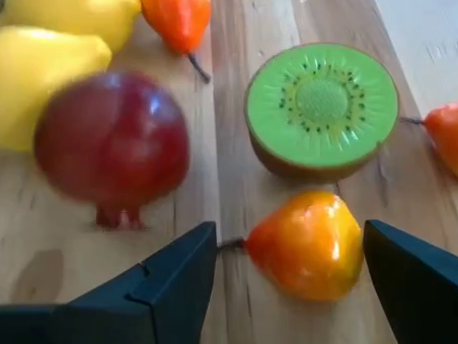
- Split the photo with one vertical cut so the halved kiwi and the lemon land in different parts: is the lemon in the right or left part?
= left
- If a pan meant to centre the orange-red fruit at pixel [309, 245] went the right way but far too far, which edge of the view would the orange-red fruit at pixel [309, 245] drift toward, left or right?
= left
- Would nudging the camera leftward bring the lemon closer to the middle of the view?
= yes
- If a waterline drawn on the image rose steadily from its bottom edge, which of the lemon or the dark red fruit at pixel [111, 140] would it reach last?
= the lemon
- In a mirror-image copy of the picture, is the orange-red fruit at pixel [309, 245] farther left than the dark red fruit at pixel [111, 140]?
= yes
- Which of the orange-red fruit at pixel [309, 245] or the lemon has the larger y coordinate if y increases downward in the image?
= the orange-red fruit
